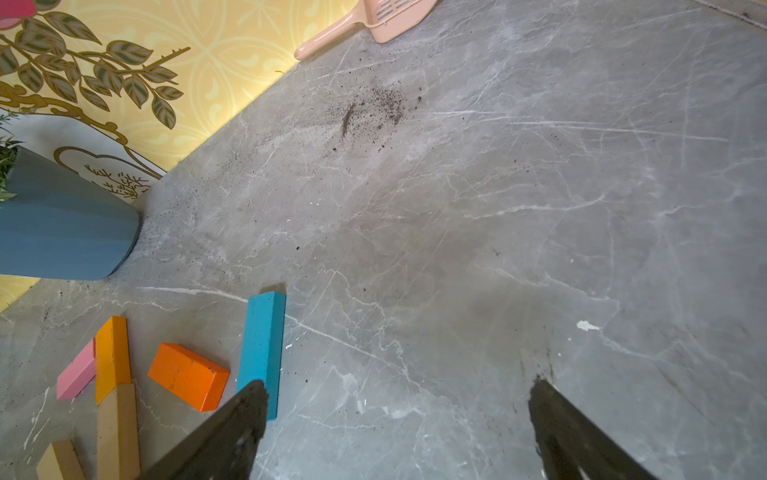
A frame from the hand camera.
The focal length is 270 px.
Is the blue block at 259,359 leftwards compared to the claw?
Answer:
Yep
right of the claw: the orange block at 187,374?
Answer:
Nope
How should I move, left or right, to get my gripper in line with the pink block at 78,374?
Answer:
left
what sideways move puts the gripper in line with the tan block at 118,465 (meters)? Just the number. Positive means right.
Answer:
-0.237
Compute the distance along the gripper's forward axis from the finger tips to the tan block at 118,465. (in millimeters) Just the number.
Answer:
63
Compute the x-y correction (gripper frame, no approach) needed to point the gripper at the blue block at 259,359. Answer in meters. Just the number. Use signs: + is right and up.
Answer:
[-0.106, -0.083]
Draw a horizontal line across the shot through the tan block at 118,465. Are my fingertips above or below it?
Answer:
Above
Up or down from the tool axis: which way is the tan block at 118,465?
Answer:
down
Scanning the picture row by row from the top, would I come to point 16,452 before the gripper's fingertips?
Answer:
Nope
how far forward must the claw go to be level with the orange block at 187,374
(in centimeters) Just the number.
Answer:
10.0
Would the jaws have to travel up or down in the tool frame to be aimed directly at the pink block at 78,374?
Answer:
down
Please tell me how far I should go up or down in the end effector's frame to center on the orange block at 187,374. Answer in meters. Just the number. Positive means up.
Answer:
-0.116
